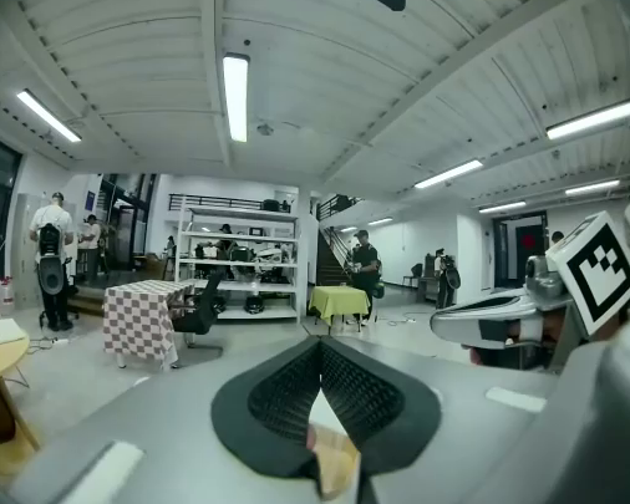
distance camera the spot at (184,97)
roughly 1.6 m

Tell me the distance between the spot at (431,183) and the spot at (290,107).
roughly 2.5 m

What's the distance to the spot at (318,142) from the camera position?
roughly 2.7 m

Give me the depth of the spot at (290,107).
roughly 1.9 m

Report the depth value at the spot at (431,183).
roughly 2.8 m

